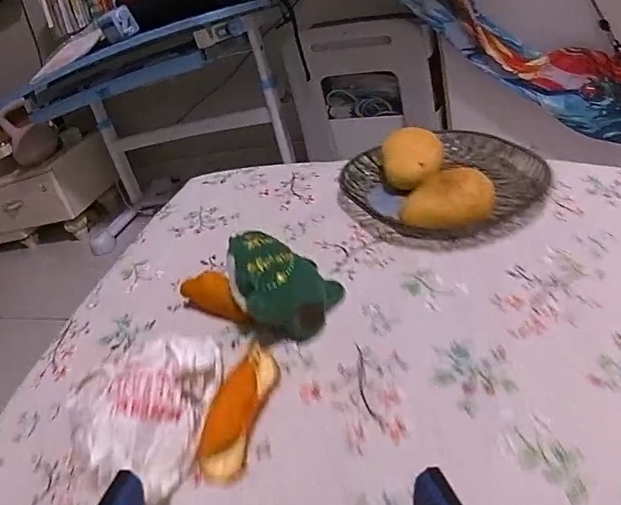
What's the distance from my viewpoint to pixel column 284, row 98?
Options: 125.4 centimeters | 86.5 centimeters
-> 125.4 centimeters
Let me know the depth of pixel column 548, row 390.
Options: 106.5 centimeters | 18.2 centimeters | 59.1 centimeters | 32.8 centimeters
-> 18.2 centimeters
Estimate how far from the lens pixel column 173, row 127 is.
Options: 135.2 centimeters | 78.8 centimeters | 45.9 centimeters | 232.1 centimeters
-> 135.2 centimeters
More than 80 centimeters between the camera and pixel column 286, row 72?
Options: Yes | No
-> Yes
